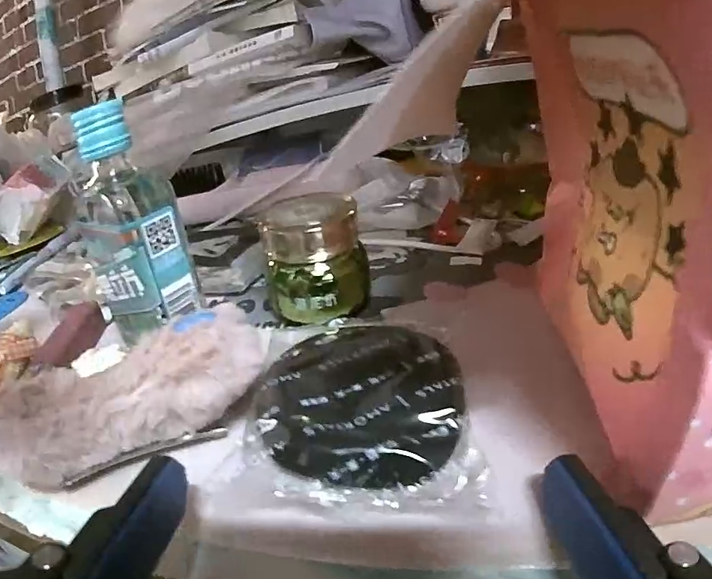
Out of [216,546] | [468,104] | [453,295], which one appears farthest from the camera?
[468,104]

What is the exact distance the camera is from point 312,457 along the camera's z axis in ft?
0.370

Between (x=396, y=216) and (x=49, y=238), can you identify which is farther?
(x=49, y=238)

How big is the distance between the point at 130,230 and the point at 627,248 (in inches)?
6.15

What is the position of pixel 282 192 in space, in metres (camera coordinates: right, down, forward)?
(-0.054, -0.072, 0.331)

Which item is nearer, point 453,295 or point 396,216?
point 453,295

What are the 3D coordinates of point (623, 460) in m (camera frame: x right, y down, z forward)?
(0.073, 0.045, 0.103)

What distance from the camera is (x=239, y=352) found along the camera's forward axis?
133 mm

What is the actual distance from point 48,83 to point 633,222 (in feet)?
2.936

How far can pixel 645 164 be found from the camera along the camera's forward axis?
10.2 cm

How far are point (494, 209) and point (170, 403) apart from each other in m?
0.239

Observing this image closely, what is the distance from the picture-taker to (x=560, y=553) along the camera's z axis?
3.72 inches

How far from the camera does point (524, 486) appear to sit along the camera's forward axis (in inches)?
4.54

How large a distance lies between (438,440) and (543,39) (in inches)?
5.98

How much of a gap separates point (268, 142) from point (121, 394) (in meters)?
0.340

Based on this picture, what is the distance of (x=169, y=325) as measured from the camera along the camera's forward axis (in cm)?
13.8

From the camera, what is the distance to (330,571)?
0.101 metres

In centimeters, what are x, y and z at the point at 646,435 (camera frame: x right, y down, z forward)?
(7.0, 3.4, 9.1)

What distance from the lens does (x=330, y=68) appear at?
0.337 m

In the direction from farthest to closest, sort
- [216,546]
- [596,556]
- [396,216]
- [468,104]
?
[468,104] > [396,216] > [216,546] > [596,556]

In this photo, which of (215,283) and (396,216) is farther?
(396,216)

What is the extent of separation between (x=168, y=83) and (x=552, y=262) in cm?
41.2

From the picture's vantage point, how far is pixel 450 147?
0.351 meters
